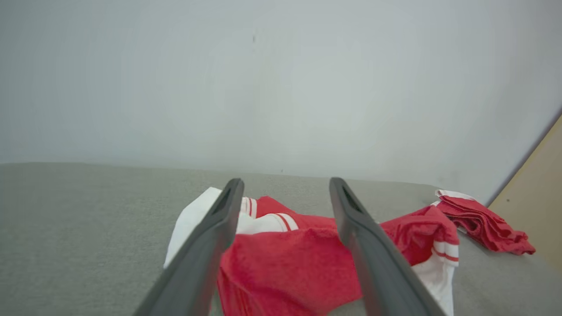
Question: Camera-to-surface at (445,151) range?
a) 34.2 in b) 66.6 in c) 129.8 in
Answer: a

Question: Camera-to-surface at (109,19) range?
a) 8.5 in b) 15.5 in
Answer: b

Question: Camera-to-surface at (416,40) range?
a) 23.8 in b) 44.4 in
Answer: a

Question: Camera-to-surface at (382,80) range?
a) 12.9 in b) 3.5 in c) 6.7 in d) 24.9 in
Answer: d

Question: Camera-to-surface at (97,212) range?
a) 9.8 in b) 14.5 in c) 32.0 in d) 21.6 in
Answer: a

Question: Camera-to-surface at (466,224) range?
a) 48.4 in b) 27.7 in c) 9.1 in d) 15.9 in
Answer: d

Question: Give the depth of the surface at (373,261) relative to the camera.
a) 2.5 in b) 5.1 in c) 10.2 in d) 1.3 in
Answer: a

